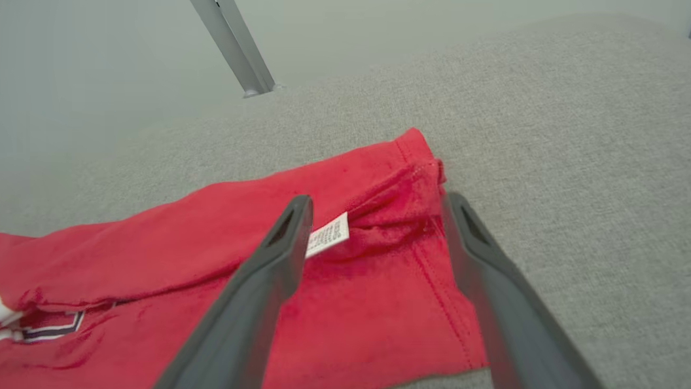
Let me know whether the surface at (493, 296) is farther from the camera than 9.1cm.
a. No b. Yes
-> a
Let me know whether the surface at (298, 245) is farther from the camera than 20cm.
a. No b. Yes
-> a
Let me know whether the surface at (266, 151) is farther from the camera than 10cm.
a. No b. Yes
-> b
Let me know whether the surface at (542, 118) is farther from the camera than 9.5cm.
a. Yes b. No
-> a
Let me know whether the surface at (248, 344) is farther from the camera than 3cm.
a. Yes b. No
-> a
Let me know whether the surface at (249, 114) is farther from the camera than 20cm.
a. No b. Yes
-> b
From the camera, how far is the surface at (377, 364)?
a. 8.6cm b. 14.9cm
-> b
